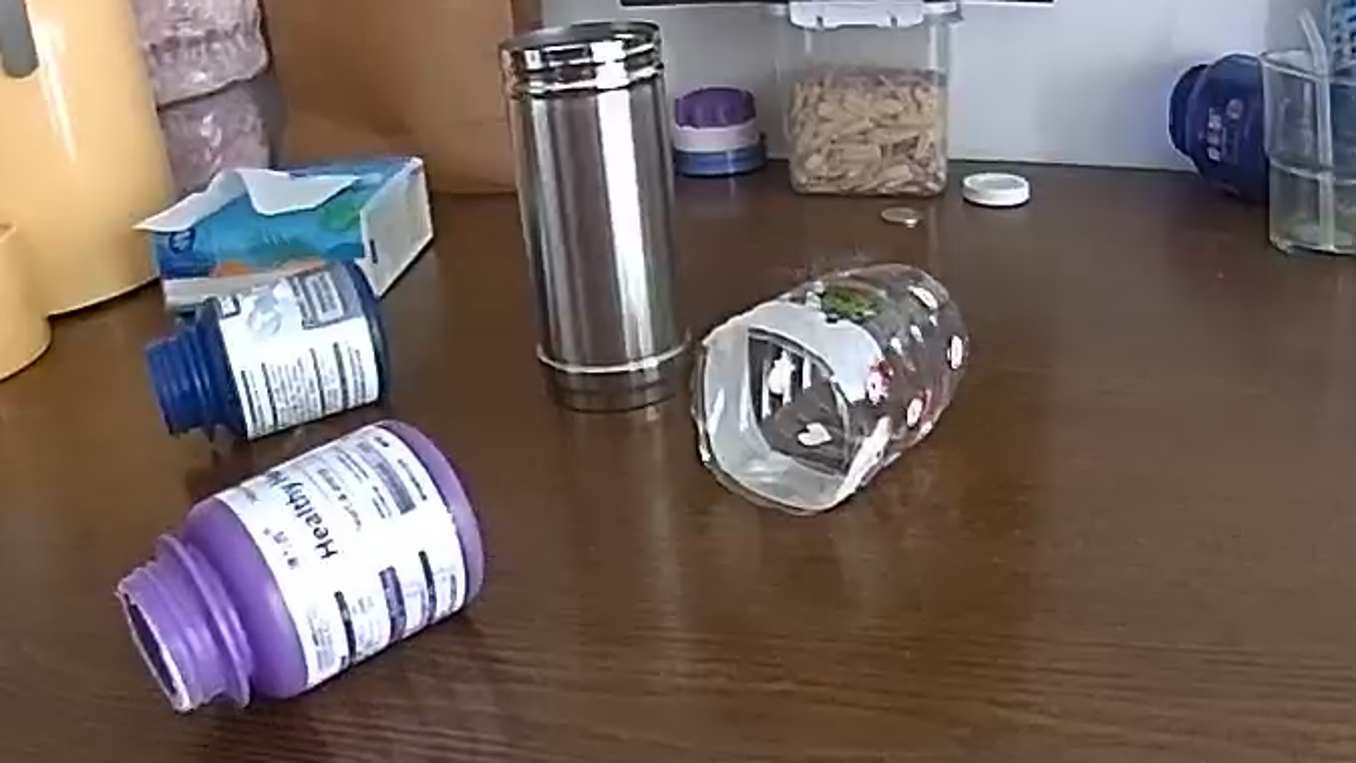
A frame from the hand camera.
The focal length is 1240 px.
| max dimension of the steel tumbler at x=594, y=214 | 15.4cm |
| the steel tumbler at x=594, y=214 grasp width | 6.0cm |
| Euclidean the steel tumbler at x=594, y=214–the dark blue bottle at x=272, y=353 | 14.0cm |
